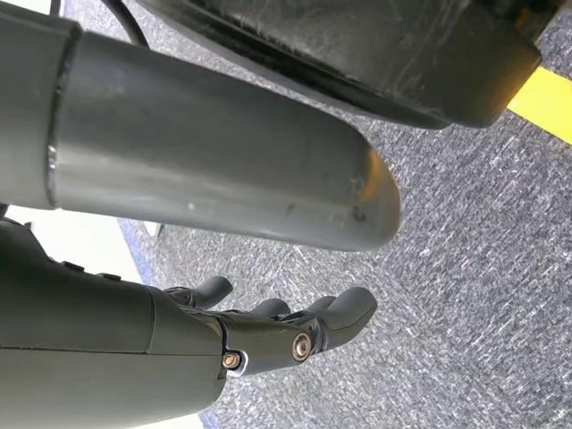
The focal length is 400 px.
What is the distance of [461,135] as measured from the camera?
48.3 centimetres

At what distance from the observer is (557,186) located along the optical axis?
0.419m

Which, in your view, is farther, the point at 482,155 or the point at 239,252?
the point at 239,252

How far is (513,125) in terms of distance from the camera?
0.445 meters

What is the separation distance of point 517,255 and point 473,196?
0.080m

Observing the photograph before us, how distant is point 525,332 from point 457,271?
9.3 cm

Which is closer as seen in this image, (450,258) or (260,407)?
(450,258)

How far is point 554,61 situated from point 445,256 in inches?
9.33

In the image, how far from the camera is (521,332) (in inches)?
17.42

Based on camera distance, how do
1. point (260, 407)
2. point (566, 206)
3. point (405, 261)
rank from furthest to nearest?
1. point (260, 407)
2. point (405, 261)
3. point (566, 206)

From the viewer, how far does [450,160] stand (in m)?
0.491

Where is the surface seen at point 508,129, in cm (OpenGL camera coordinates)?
(24.5, 9.4, -44.8)

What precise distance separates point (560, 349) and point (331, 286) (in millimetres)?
287

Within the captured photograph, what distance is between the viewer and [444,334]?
0.497 metres

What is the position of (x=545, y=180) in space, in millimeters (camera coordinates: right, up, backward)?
(270, 35, -426)

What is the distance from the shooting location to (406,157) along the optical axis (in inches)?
20.85

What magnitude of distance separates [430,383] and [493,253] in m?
0.185

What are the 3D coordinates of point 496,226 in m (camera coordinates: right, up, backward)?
(0.236, -0.014, -0.458)

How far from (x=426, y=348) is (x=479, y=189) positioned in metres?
0.207

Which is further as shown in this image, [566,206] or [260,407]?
[260,407]

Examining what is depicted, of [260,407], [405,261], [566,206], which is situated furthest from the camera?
[260,407]

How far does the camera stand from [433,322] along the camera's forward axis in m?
0.506

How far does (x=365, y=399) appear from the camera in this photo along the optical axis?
0.574 metres
